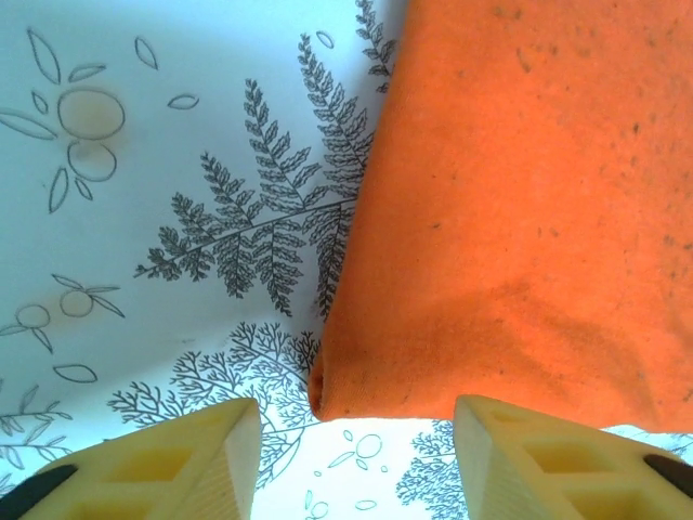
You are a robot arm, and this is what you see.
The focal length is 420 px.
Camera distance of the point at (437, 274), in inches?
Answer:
5.1 in.
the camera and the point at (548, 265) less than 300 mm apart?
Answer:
Yep.
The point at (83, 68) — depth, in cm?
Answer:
9.0 cm.
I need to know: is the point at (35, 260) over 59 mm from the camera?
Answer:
Yep.
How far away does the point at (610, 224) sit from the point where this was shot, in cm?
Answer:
15.1 cm.
